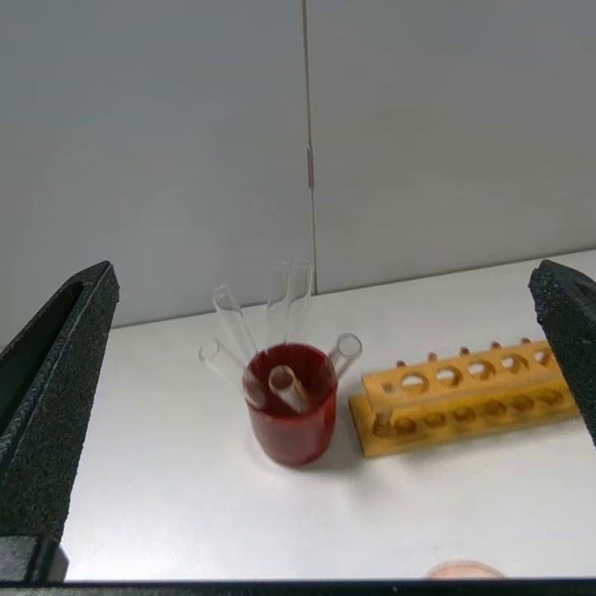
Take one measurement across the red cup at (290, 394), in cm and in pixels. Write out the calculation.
Real span ~ 11.1 cm
Opposite edges: (290, 343), (290, 465)
Span in the image = 465 - 343 = 122 px
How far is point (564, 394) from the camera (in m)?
0.50
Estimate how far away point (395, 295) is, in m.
0.64
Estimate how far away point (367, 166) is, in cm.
53.4
